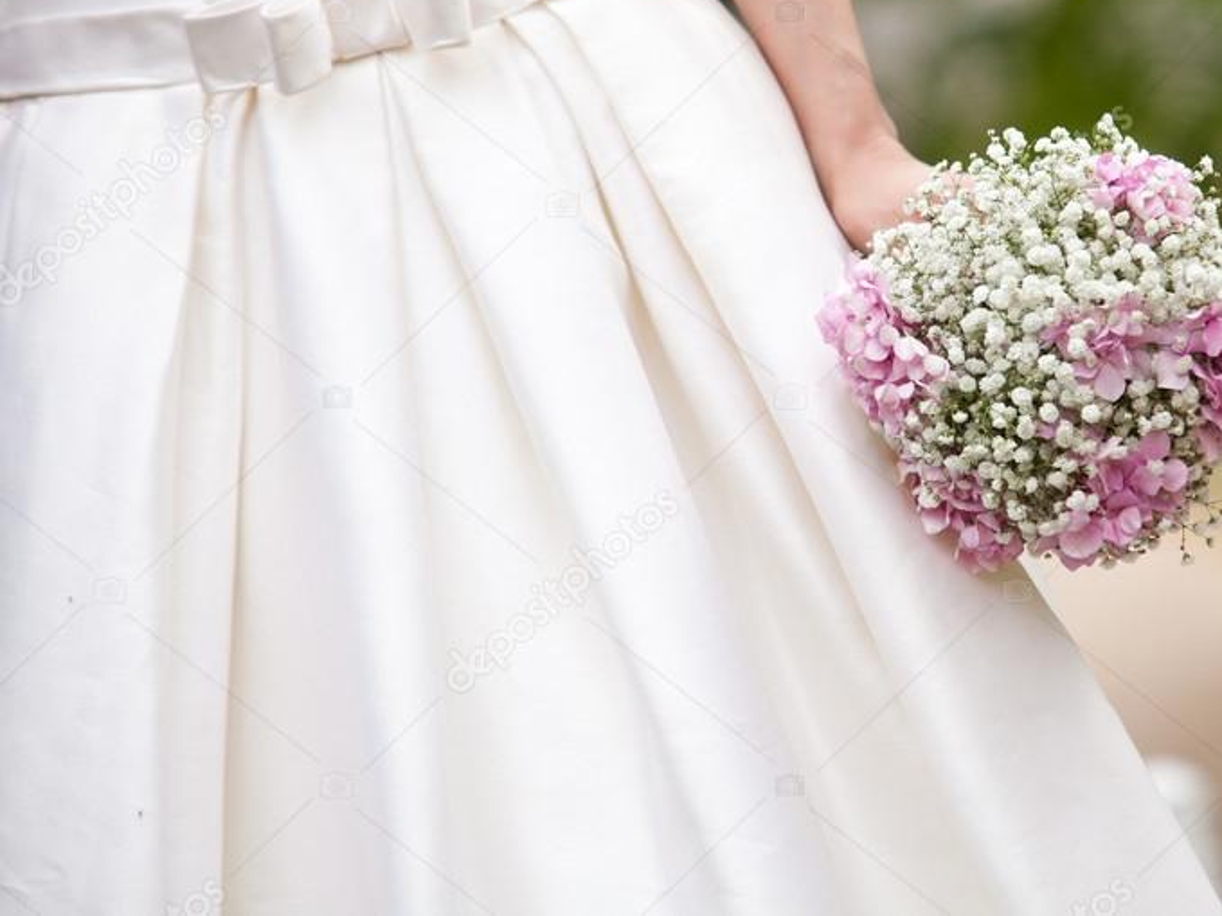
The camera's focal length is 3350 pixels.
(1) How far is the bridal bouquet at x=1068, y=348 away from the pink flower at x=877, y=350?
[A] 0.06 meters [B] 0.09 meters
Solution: B
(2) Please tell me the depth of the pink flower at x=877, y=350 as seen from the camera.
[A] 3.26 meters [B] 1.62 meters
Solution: B
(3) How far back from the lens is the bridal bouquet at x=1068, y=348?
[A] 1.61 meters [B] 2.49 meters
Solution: A
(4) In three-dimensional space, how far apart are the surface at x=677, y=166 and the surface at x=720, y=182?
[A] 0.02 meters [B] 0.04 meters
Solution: A
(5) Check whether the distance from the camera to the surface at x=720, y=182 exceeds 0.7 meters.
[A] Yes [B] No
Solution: A
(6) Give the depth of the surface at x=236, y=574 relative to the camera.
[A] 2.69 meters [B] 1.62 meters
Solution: B
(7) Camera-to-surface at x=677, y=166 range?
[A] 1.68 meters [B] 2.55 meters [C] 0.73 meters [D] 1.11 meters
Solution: A
